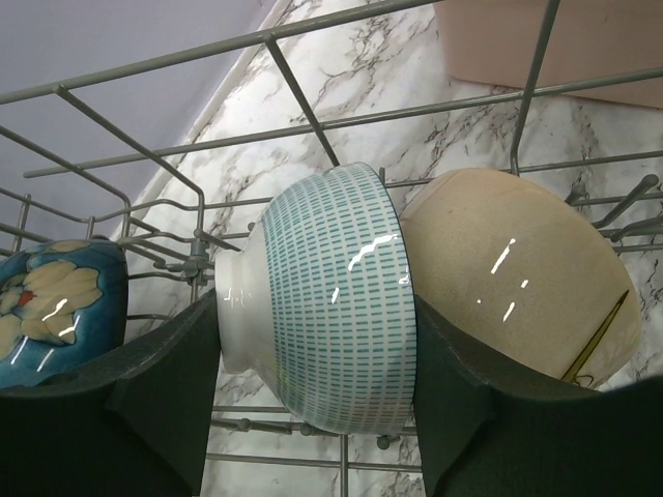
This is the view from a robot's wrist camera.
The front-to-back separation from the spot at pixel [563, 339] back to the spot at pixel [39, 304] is 0.062 metres.
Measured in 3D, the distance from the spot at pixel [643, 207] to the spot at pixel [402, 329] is 0.232 metres.
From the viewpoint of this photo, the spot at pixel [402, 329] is 0.121 metres away.
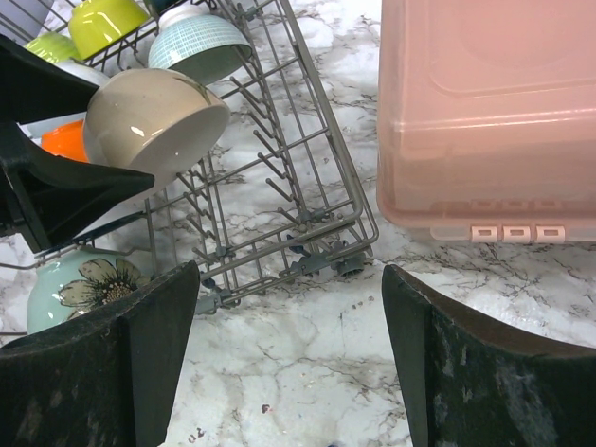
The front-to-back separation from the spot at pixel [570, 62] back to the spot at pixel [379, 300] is 0.196 metres.
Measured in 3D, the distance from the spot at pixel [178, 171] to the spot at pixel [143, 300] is 0.209 metres.
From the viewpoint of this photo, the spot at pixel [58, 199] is 0.211 metres away.
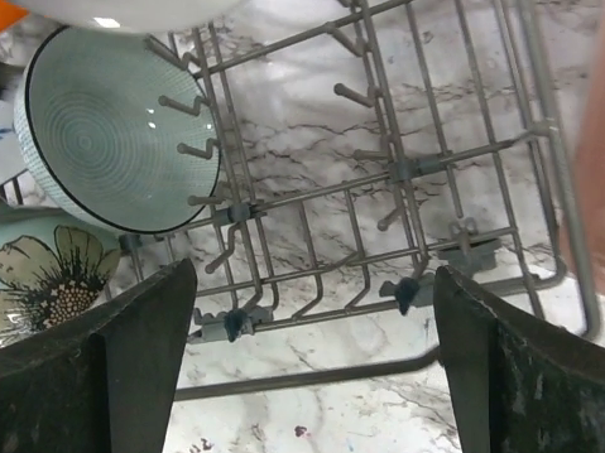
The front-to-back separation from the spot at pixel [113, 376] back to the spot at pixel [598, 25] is 0.162 metres.
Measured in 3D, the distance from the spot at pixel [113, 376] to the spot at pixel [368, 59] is 0.259 metres.
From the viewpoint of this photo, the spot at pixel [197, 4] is 0.180 metres away.
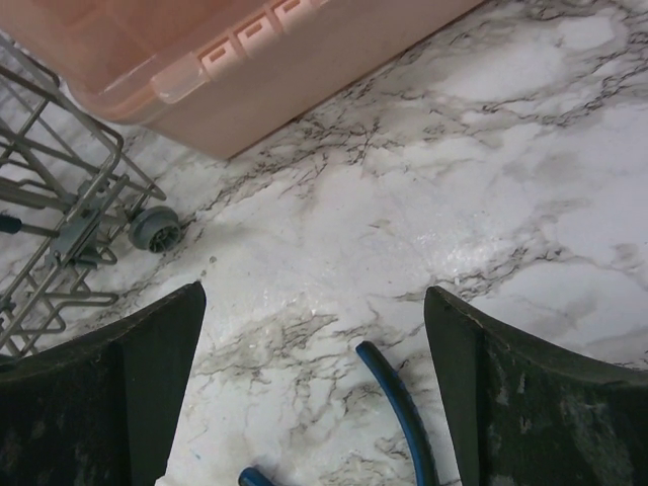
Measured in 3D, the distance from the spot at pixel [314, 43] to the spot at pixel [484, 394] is 0.190 metres.
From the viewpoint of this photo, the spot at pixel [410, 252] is 0.254 metres away.
